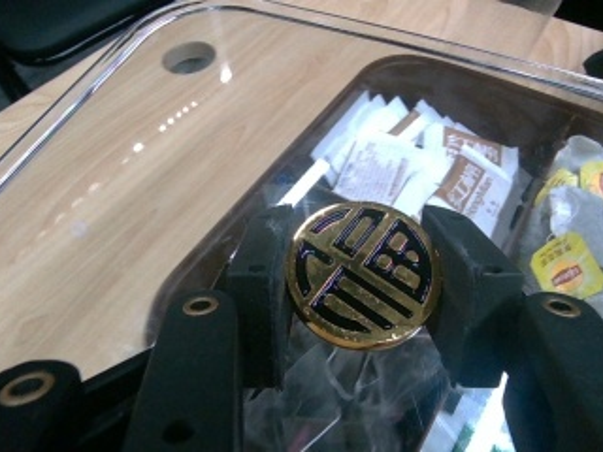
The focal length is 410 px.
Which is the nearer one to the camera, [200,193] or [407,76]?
[407,76]

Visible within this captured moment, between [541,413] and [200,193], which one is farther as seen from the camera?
[200,193]

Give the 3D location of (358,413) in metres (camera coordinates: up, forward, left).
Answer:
(-0.078, 0.168, -0.024)

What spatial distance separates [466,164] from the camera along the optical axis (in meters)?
0.250

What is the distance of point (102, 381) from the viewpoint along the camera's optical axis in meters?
0.066

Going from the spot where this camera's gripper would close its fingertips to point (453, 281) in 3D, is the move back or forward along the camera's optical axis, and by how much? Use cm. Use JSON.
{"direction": "back", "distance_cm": 3.1}

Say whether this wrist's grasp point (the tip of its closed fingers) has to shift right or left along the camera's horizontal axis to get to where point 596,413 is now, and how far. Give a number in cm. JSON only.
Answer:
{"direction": "right", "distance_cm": 2.1}

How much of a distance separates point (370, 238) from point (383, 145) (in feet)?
0.596

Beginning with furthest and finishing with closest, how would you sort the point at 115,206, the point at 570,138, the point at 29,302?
the point at 115,206 → the point at 29,302 → the point at 570,138

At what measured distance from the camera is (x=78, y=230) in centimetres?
28.6

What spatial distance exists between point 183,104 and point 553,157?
28.0 cm

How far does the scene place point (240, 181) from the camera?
0.300 metres

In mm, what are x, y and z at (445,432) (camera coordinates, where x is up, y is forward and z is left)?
(-82, 159, -57)

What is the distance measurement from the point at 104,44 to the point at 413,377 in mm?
846

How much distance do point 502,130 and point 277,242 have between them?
246mm

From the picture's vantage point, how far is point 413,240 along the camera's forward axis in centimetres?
9.2

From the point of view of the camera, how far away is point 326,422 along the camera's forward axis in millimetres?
164

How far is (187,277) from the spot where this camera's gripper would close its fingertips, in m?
0.105

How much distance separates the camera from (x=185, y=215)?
0.286 m

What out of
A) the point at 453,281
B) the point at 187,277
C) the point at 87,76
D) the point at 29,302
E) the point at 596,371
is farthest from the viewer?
the point at 87,76

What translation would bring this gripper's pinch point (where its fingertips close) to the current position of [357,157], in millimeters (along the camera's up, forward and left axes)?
(51, 146, -21)

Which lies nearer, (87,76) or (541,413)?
(541,413)

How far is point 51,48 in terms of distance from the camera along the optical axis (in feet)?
2.392

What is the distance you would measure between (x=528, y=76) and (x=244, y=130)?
247 millimetres

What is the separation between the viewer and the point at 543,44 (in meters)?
0.368

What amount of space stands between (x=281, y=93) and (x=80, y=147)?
6.60 inches

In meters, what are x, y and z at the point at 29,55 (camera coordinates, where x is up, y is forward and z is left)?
(0.294, 0.720, 0.469)
